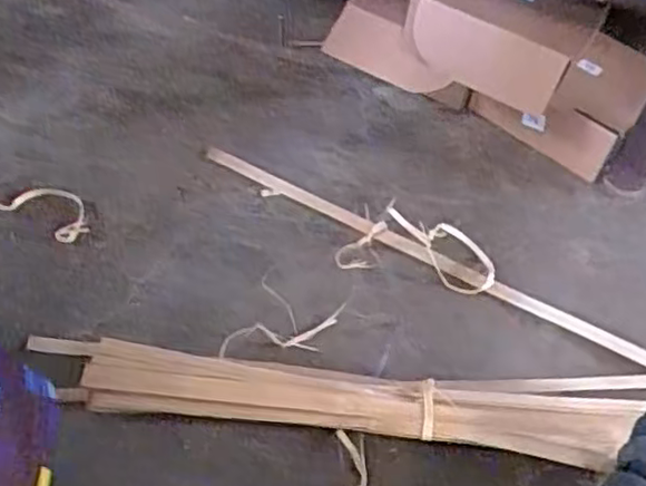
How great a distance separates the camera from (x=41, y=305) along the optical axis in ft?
3.002

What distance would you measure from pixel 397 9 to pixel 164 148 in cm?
45.0

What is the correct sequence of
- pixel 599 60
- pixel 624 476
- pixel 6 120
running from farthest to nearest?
1. pixel 599 60
2. pixel 6 120
3. pixel 624 476

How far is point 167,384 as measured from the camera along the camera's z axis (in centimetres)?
79.4

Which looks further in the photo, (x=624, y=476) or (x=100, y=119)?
(x=100, y=119)

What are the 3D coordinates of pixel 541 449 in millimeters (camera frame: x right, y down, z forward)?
(250, 236, 841)

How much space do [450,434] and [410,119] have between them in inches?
24.68

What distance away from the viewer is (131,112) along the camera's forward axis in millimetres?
1196

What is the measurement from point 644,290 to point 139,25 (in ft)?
3.187

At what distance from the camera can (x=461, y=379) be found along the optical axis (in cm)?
89.8

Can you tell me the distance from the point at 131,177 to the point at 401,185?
16.41 inches

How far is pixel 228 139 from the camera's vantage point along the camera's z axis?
1.247 meters

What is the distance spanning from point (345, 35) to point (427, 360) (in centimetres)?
65.4

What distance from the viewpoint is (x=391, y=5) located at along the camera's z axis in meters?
1.248

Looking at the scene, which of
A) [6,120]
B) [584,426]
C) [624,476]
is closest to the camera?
[624,476]

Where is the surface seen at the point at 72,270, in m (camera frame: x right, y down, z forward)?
(-0.326, 0.036, 0.961)

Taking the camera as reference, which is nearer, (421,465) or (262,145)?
(421,465)

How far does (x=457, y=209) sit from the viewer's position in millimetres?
1169

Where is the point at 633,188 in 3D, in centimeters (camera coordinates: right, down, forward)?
(49.8, -8.7, 117.2)

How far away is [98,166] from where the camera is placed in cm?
108.8

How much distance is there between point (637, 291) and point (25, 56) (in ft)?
3.401

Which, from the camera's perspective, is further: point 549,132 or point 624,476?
point 549,132

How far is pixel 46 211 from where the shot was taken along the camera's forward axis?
3.240ft
